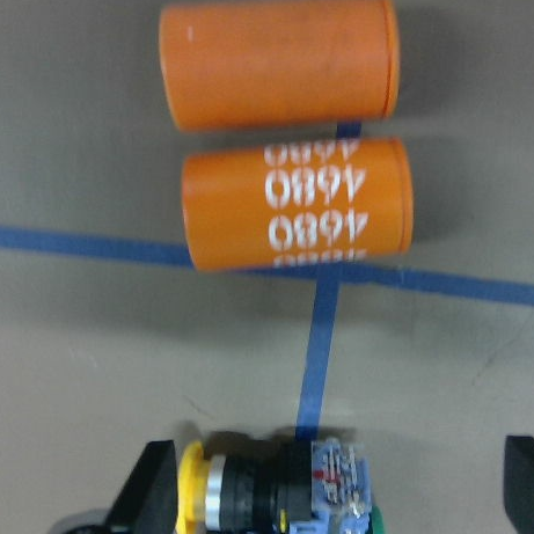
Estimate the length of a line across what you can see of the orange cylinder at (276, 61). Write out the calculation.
Actual size: about 7.5 cm
Edges: (163, 69), (399, 54)
Size in the image = sqrt((399 - 163)^2 + (69 - 54)^2) = 236 px
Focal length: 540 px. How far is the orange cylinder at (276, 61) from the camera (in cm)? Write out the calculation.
Depth = focal length * actual size / size in the image = 540 * 7.5 / 236 = 17.2 cm
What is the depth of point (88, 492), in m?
0.234
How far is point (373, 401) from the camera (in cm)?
23.0
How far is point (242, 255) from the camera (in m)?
0.188
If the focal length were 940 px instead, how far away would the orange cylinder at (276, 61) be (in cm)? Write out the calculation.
Depth = focal length * actual size / size in the image = 940 * 7.5 / 236 = 29.9 cm
